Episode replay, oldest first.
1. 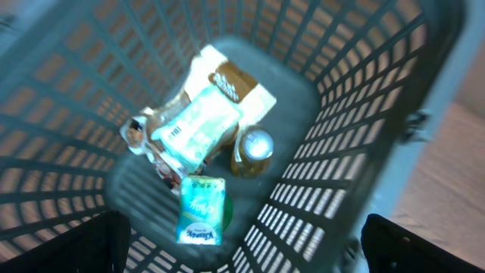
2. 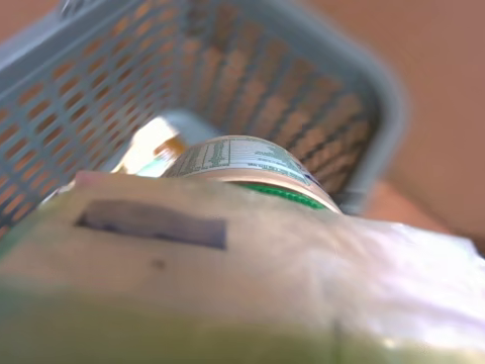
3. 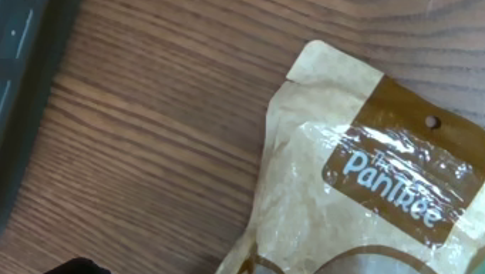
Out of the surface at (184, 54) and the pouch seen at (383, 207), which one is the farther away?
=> The surface at (184, 54)
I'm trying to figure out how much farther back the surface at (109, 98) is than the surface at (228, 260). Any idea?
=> 4.7 centimeters
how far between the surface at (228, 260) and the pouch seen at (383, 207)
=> 8.1 centimeters
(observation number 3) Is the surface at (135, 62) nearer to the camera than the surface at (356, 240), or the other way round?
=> The surface at (356, 240)
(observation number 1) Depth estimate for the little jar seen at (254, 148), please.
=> 24.8 centimeters
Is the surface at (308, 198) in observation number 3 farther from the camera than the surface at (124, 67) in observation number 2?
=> No
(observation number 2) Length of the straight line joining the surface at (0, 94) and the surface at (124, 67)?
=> 14.5 centimeters
